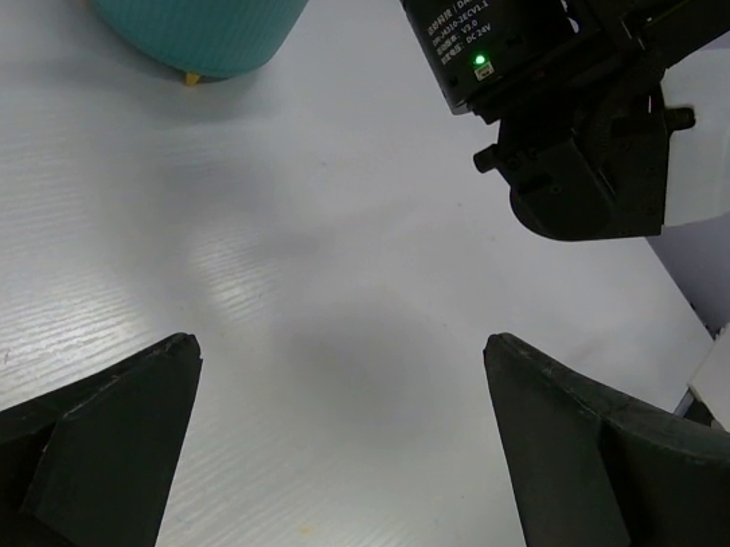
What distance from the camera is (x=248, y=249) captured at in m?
0.333

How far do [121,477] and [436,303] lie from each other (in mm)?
320

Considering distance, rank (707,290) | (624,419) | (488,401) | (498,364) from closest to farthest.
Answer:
(624,419)
(498,364)
(488,401)
(707,290)

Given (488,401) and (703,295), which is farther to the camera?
(703,295)

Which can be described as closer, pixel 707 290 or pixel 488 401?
pixel 488 401

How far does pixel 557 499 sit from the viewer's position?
0.097m

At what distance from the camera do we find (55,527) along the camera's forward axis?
0.263 feet

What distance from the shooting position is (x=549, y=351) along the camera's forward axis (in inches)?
17.88

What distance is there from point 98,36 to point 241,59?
3.63 inches

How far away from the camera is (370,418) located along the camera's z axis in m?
0.326

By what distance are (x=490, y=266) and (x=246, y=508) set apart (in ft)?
0.953

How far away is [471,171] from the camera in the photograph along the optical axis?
514mm

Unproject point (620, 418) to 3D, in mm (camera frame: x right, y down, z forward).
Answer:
(41, 23, 83)

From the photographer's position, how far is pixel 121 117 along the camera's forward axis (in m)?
0.325

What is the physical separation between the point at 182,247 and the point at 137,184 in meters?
0.046

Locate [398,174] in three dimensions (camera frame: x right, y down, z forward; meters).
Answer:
(0.028, -0.084, 0.449)

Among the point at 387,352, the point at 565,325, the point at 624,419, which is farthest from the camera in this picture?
the point at 565,325

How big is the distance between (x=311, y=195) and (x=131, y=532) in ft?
0.979

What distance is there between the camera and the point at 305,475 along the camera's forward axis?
0.287m

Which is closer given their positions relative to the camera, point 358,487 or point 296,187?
point 358,487

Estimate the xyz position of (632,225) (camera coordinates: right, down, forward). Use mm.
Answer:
(119, -21, 233)

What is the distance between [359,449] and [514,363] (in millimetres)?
210

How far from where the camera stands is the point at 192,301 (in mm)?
297
